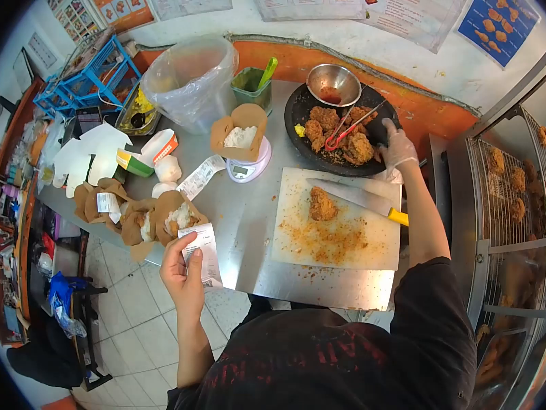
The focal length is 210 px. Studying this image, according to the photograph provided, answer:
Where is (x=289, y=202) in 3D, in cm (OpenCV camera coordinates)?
(4.2, -0.6, 53.8)

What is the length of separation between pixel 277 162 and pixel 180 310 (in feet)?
1.486

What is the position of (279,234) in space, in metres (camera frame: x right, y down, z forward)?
(0.017, 0.074, 0.522)

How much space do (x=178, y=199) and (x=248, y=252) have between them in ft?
0.753

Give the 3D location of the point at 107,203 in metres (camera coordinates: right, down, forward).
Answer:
(-0.472, -0.005, 0.461)

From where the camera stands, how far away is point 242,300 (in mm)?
1262

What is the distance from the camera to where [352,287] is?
489mm

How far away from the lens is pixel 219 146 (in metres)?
0.514

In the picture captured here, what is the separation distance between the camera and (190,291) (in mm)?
261

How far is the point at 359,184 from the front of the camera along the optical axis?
549 millimetres

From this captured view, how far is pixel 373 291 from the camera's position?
47.9 cm

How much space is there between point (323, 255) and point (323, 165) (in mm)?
228

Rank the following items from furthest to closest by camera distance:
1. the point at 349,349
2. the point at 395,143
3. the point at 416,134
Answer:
1. the point at 416,134
2. the point at 395,143
3. the point at 349,349

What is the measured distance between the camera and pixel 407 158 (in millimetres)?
406

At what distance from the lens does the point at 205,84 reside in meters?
0.398

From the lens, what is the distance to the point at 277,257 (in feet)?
1.685

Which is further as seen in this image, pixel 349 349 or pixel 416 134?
pixel 416 134

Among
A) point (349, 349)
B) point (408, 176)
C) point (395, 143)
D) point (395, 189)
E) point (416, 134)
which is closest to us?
point (349, 349)

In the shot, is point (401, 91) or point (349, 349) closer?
point (349, 349)

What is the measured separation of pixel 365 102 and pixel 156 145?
69.8 cm

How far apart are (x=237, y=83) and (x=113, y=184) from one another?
47.9 centimetres

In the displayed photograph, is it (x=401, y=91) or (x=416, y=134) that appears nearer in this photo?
(x=401, y=91)

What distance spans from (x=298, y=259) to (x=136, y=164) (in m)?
0.535
